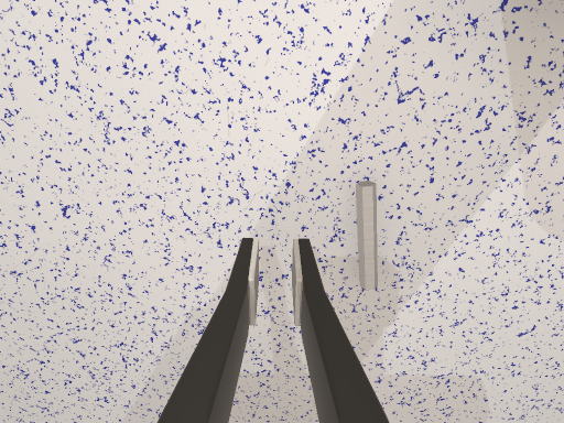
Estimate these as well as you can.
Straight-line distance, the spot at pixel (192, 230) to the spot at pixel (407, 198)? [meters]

0.091 meters

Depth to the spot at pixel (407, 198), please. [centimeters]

14.2 centimeters

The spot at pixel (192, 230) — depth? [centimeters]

15.1 centimeters

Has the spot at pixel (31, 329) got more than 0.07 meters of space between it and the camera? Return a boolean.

true

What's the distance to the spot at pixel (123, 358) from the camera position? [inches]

7.2 inches

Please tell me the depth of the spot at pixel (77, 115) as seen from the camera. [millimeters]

133 millimeters

